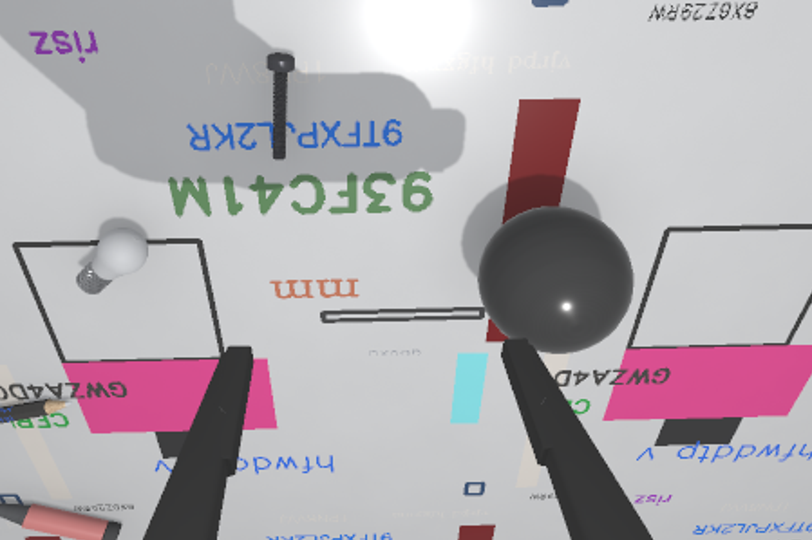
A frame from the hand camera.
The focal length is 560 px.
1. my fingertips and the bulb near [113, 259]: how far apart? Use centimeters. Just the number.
15.0
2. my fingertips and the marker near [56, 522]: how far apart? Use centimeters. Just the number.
34.7
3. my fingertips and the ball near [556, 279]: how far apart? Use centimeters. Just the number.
9.1
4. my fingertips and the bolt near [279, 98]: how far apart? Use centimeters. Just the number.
11.9
